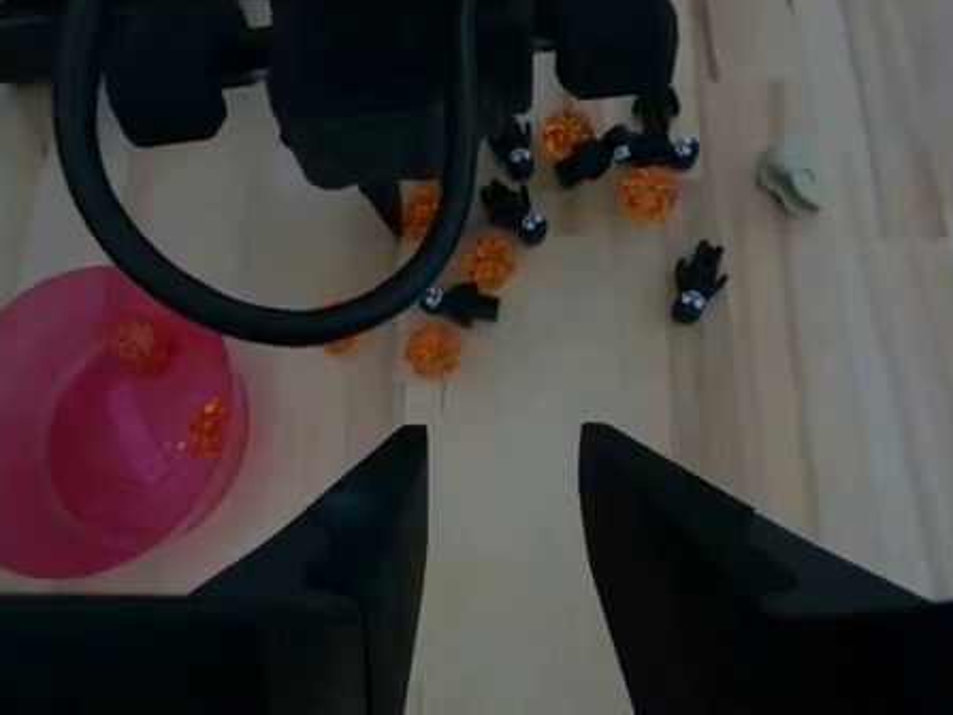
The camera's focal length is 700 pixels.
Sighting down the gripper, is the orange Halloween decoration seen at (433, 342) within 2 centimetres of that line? no
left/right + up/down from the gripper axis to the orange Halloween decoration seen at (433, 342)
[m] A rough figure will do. 0.01 metres to the left / 0.05 metres down
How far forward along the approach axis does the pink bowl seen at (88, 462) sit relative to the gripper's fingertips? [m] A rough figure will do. 0.16 metres
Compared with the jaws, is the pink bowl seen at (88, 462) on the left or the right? left
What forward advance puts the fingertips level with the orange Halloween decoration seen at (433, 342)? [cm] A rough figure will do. 18 centimetres
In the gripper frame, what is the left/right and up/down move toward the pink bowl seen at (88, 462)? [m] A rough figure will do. 0.16 metres to the left / 0.10 metres down
